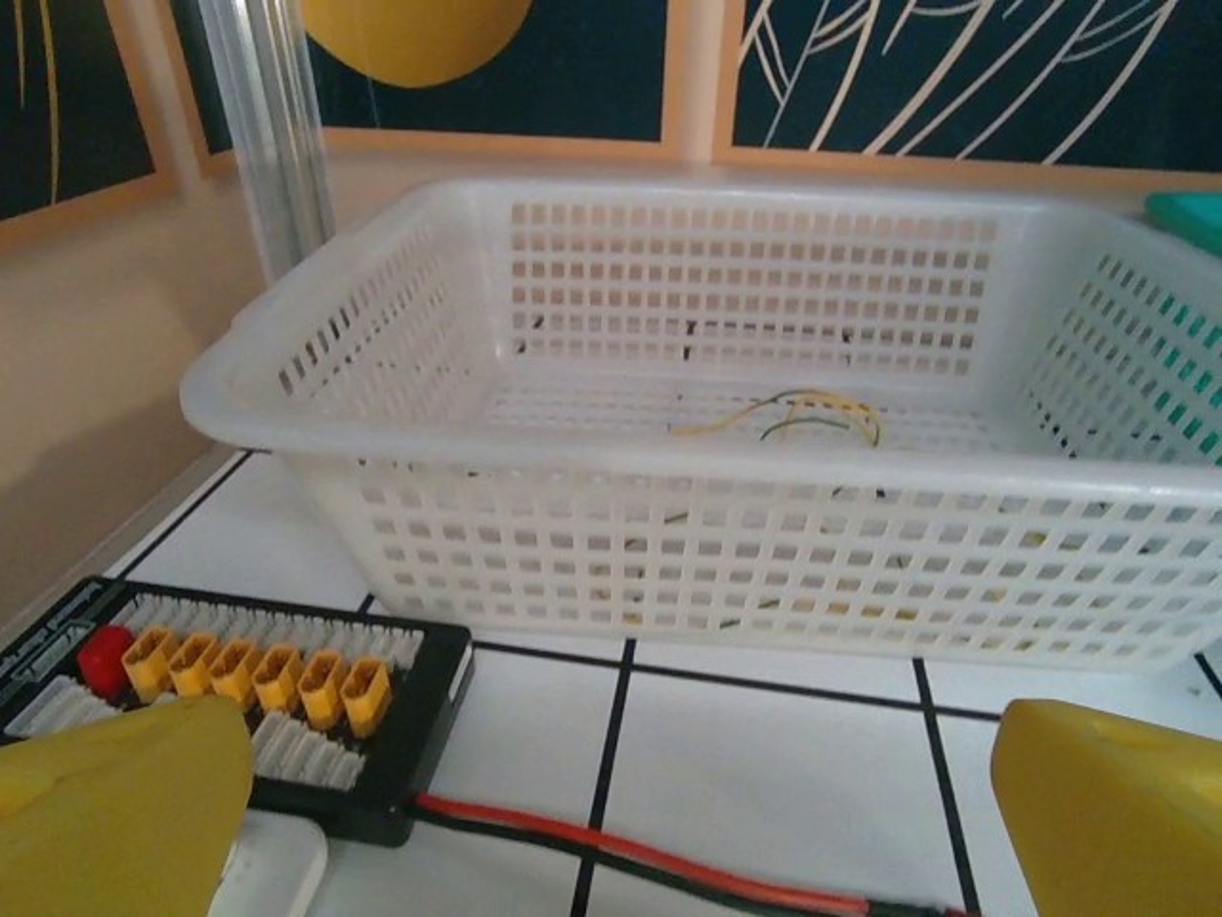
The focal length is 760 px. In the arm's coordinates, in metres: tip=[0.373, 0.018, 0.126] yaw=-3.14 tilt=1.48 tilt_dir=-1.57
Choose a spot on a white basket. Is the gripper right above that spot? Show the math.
White basket: pixel (472, 377)
Going straight down, the gripper lands: below the picture
Gap right in the picture ≈ -0.073 m
Gap up in the picture ≈ 0.299 m
Picture right, in the arm's axes = (cos(yaw), sin(yaw)) = (cos(-3.14), sin(-3.14)) = (-1.000, -0.002)
Picture up, in the arm's axes = (-sin(yaw), cos(yaw)) = (0.002, -1.000)
Move = gap right × picture right + gap up × picture up = -0.073 × (-1.000, -0.002) + 0.299 × (0.002, -1.000) = (0.074, -0.299) m
Target = tip + move = (0.373, 0.018) + (0.074, -0.299) = (0.447, -0.281) m
Length of the move = √(0.074² + (-0.299)²) = 0.308 m
Lined up (within 0.02 m)? 0.308 ≥ 0.02, so no
